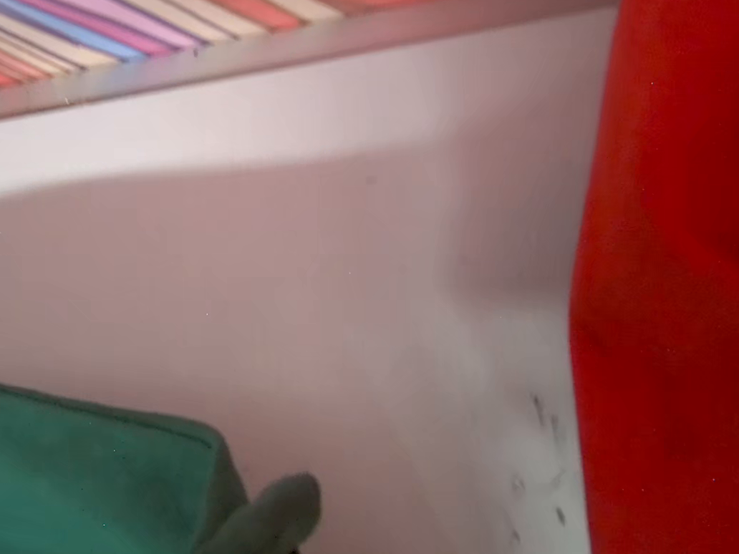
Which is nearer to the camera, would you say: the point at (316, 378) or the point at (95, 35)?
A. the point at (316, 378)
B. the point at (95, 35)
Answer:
A. the point at (316, 378)
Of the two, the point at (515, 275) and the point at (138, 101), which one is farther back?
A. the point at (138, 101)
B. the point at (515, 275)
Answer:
A. the point at (138, 101)
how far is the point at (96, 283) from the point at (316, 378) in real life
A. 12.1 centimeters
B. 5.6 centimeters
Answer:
A. 12.1 centimeters
